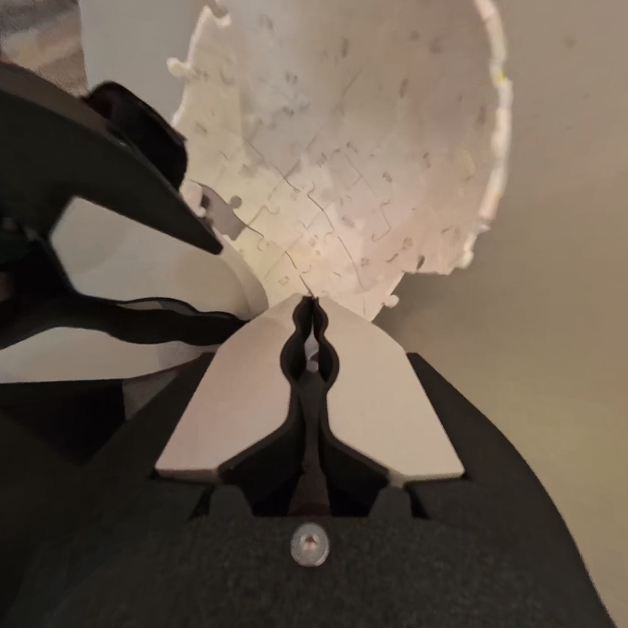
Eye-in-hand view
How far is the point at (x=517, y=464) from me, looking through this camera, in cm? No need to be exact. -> 6 centimetres
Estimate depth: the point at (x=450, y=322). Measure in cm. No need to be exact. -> 14 centimetres
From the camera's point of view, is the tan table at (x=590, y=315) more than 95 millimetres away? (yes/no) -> yes
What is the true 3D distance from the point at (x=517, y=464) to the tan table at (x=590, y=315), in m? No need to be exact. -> 0.11 metres
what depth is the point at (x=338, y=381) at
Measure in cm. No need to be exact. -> 8 centimetres
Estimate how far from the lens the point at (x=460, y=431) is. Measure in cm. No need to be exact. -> 7 centimetres
